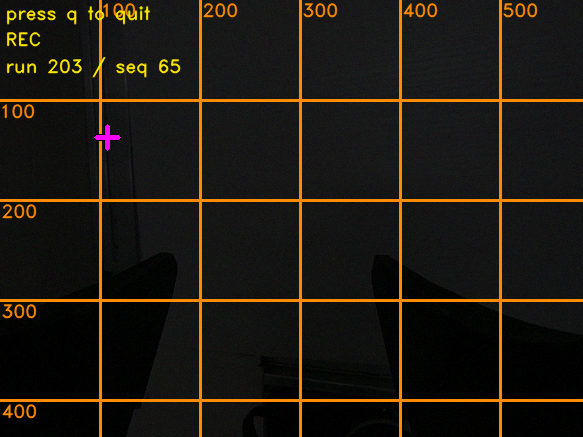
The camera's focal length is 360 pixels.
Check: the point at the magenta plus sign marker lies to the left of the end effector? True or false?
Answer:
true
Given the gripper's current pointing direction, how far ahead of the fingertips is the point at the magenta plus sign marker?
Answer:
about 8.0 in
